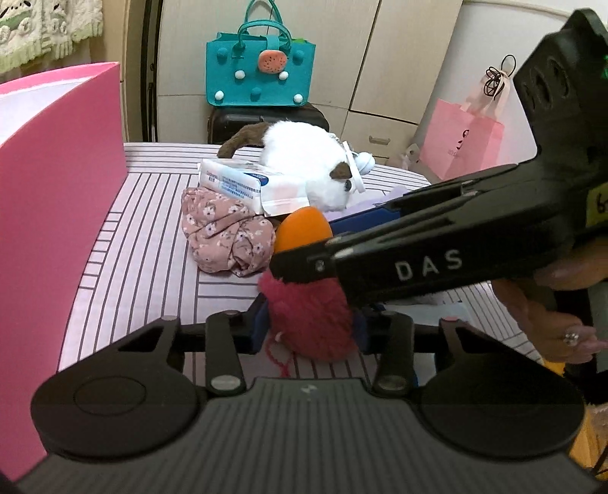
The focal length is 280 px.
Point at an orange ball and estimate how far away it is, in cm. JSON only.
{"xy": [304, 227], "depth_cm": 16.6}
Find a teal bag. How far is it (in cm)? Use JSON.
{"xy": [250, 71], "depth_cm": 66.6}
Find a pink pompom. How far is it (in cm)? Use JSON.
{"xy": [311, 316], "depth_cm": 14.1}
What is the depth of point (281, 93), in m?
0.74
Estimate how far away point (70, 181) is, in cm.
12.3
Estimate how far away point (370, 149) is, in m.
1.16
